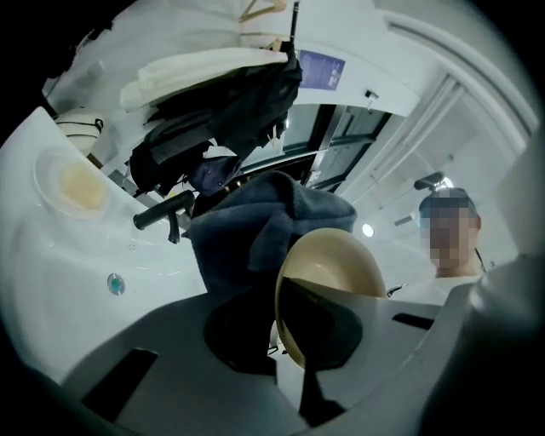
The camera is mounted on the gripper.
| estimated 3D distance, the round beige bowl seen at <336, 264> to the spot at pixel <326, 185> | 4.12 metres. |
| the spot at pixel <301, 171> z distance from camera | 2.51 metres. |
